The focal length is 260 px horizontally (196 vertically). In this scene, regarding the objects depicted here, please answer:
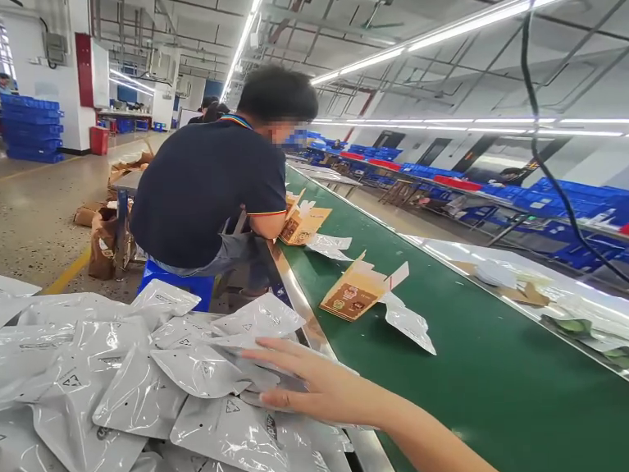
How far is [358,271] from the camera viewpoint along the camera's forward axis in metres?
0.577

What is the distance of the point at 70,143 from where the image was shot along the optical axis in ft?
11.095

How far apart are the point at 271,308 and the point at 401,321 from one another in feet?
0.927

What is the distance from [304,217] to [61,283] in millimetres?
1414

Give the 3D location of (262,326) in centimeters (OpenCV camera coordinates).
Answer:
(-7.7, 20.1, 42.3)

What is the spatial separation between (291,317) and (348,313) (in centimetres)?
16.3

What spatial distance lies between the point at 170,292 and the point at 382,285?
39.1cm

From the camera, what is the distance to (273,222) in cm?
82.5

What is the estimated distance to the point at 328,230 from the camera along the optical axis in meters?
1.256

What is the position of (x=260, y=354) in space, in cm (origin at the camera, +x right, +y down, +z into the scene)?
(-5.2, 17.2, 27.0)

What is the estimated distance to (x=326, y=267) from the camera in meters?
0.841

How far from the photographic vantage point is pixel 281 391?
236 mm

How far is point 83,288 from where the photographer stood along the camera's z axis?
1087 millimetres

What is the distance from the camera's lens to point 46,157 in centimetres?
287.9

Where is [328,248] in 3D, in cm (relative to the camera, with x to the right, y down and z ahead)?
(3.7, 5.4, 88.3)

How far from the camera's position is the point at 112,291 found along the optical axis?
1143 mm
